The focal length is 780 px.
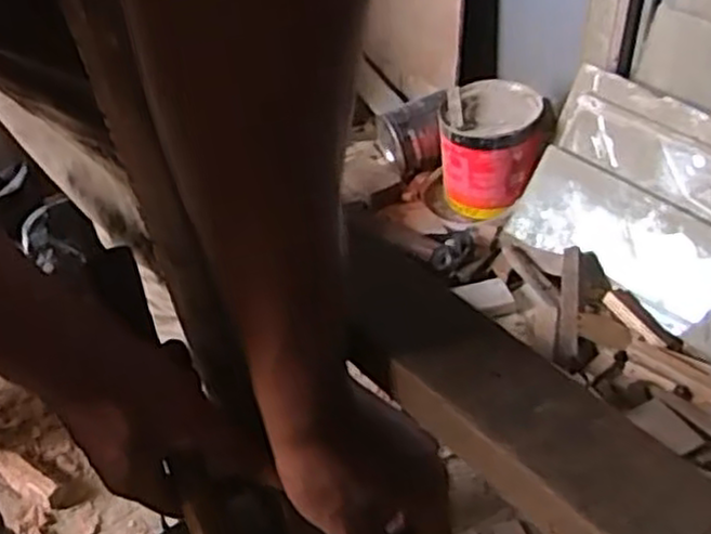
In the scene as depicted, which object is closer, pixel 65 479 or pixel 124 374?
pixel 124 374

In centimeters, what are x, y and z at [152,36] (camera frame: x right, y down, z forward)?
(-6.6, -7.4, 25.7)

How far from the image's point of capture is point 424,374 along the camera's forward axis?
0.322 meters

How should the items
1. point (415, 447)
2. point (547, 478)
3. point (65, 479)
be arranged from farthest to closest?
point (65, 479) → point (415, 447) → point (547, 478)

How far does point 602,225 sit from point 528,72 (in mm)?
324

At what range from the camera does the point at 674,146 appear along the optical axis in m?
1.065

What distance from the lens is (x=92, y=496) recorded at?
35.92 inches

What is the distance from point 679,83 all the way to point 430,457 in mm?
863

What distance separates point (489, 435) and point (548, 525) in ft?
0.129

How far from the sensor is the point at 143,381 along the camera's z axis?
36.4 centimetres

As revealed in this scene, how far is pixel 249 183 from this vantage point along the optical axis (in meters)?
0.297

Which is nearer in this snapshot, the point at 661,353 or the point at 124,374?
the point at 124,374

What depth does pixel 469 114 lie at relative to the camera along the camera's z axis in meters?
1.200

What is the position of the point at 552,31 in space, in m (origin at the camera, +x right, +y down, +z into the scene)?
(0.302, -0.358, 1.242)

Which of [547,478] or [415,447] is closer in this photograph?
[547,478]

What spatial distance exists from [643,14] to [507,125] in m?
0.227

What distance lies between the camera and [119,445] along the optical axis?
356 mm

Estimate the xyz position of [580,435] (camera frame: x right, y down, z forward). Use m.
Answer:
(0.086, 0.065, 0.297)

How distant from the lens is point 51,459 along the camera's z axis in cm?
95.5

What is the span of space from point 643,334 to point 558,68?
46.0 centimetres

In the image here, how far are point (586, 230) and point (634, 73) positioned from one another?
0.743 ft

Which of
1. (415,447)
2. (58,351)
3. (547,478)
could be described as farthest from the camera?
(415,447)

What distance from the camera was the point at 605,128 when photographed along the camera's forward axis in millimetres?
1125
